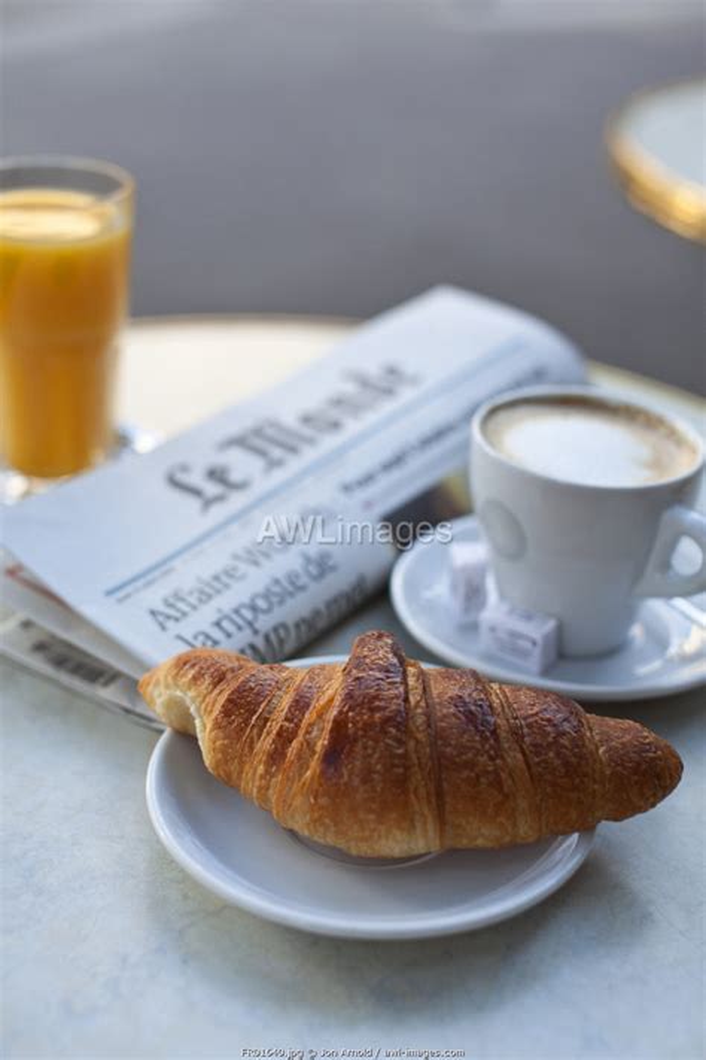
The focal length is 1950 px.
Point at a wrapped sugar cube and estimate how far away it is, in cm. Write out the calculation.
Position in the image: (519, 635)
Opposite edges: (480, 616), (556, 655)
Apparent span = sqrt((556 - 480)^2 + (655 - 616)^2) = 85 px
Actual span: about 3.1 cm
Depth = focal length * actual span / apparent span = 1950 * 3.1 / 85 = 71.1 cm
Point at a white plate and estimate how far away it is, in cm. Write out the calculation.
Position in the image: (335, 875)
Opposite edges: (152, 822), (550, 893)
Apparent span = sqrt((550 - 152)^2 + (893 - 822)^2) = 404 px
Actual span: about 12.2 cm
Depth = focal length * actual span / apparent span = 1950 * 12.2 / 404 = 58.9 cm
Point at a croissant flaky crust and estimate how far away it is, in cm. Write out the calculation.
Position in the image: (408, 749)
Opposite edges: (149, 704), (668, 789)
Apparent span = sqrt((668 - 149)^2 + (789 - 704)^2) = 526 px
Actual span: about 15.9 cm
Depth = focal length * actual span / apparent span = 1950 * 15.9 / 526 = 58.9 cm
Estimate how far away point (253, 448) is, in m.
0.83
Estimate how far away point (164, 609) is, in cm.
70.4
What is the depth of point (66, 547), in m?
0.72
